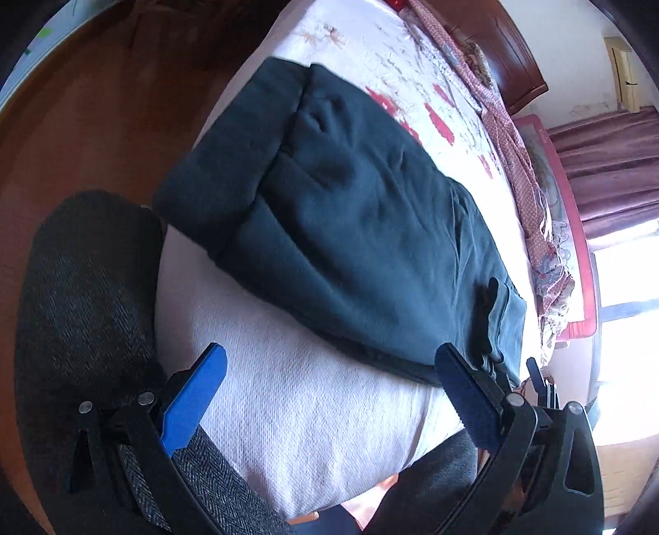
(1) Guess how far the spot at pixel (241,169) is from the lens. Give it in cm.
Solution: 9.8 cm.
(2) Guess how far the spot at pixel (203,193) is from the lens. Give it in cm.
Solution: 8.8 cm.
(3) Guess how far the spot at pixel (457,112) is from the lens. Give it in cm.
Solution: 53.3 cm.
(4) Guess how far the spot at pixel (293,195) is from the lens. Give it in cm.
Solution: 11.0 cm.
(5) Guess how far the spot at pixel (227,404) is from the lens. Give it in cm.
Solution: 11.3 cm.
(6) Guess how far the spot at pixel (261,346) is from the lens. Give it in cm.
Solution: 13.0 cm.
